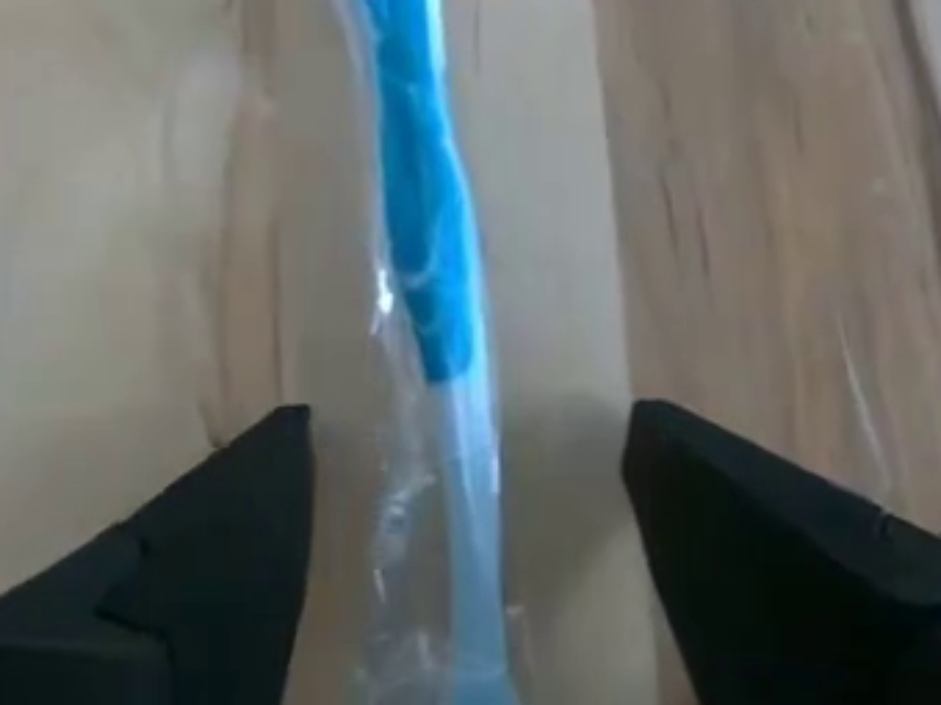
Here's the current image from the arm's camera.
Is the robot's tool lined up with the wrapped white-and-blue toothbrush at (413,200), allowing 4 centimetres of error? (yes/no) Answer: Yes.
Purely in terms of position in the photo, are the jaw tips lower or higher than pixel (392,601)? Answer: Higher.
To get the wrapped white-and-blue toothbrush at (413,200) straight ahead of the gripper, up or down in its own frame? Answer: Up.
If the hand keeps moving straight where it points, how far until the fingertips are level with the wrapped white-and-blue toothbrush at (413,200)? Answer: Roughly 1.3 centimetres.
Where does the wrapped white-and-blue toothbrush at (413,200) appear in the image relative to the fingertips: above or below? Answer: Above.
